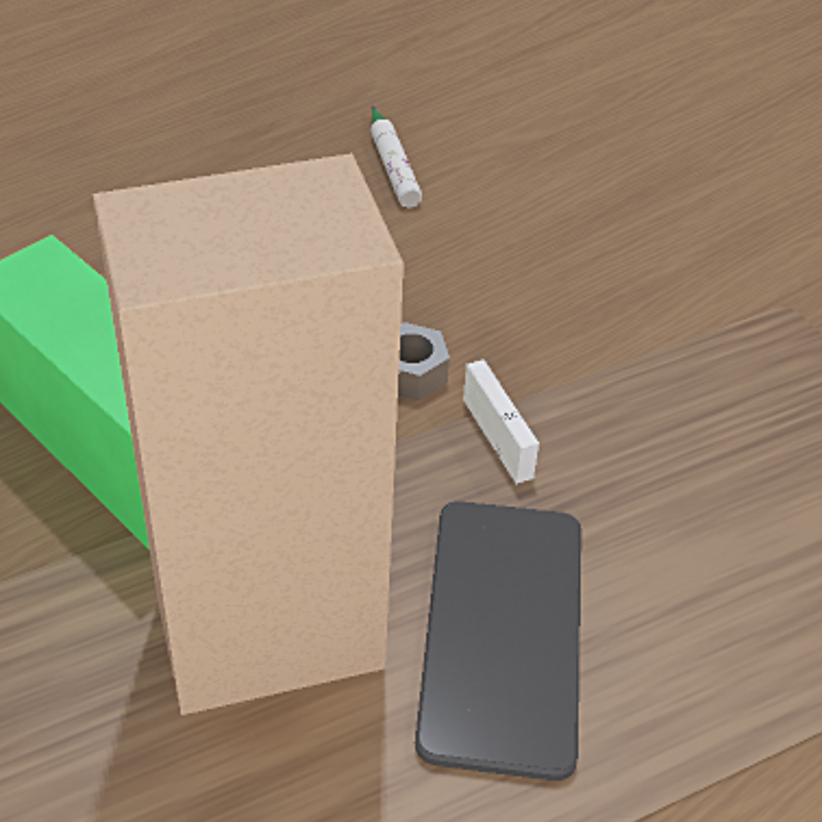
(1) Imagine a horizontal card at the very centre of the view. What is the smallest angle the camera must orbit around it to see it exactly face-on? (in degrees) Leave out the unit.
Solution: 44
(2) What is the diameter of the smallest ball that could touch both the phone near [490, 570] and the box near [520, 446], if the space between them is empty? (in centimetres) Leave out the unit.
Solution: 2.1
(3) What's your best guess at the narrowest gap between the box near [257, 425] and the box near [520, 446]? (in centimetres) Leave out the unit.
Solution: 10.3
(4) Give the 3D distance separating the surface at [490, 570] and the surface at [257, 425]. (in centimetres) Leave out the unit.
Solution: 21.4
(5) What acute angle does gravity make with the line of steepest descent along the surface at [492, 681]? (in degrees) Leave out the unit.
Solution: 90
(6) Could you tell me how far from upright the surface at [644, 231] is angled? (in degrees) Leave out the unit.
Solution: 90
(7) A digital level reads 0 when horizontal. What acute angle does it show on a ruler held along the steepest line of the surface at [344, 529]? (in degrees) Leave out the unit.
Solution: 90
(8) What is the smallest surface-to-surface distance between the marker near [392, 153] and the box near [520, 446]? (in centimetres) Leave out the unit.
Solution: 17.8
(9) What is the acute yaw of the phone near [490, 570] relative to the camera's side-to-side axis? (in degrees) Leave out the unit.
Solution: 84
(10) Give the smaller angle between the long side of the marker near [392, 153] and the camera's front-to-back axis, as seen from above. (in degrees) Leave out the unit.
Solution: 17
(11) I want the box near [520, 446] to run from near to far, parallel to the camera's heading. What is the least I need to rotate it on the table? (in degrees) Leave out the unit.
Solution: 26
